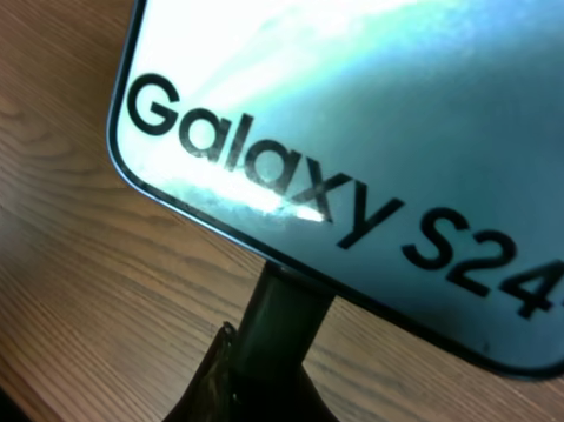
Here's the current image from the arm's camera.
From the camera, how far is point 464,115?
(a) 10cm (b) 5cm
(b)
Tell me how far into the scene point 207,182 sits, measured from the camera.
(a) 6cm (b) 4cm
(a)
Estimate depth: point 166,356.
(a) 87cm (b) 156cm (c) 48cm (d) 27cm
(d)
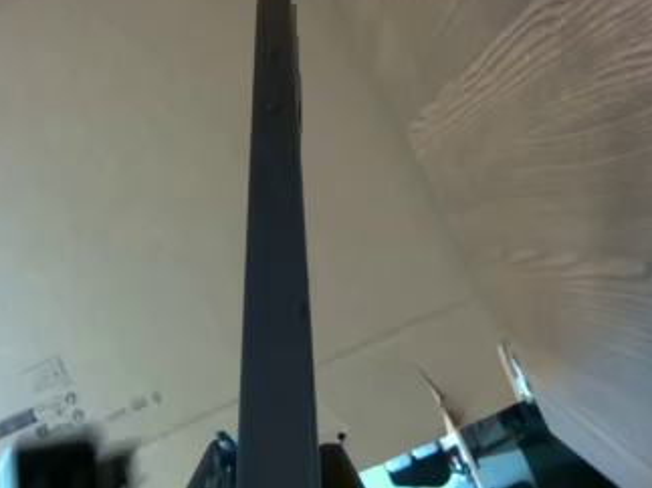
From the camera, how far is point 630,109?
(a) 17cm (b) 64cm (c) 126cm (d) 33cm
(d)
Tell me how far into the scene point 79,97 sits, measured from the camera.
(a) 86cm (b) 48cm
(a)
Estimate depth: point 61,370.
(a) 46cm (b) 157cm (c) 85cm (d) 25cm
(c)
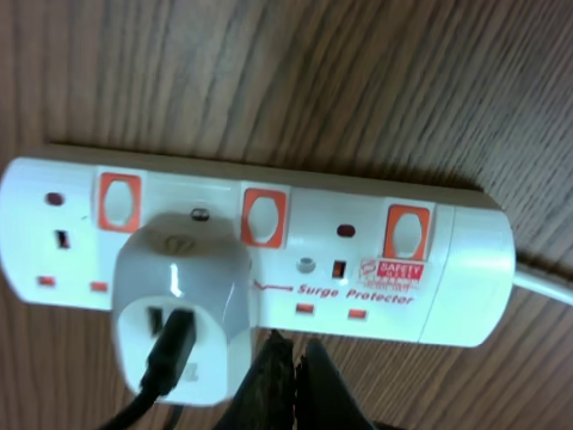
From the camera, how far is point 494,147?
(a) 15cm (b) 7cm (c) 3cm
(a)
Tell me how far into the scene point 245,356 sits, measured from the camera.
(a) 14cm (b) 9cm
(a)
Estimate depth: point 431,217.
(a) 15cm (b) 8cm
(a)
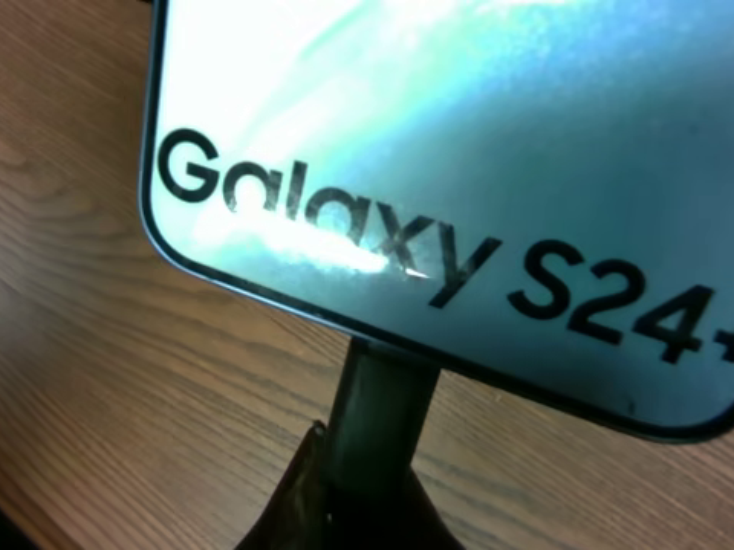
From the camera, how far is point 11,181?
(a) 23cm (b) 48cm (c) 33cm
(c)
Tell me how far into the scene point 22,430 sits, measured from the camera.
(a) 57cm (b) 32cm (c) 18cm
(b)
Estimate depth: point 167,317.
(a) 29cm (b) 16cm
(a)
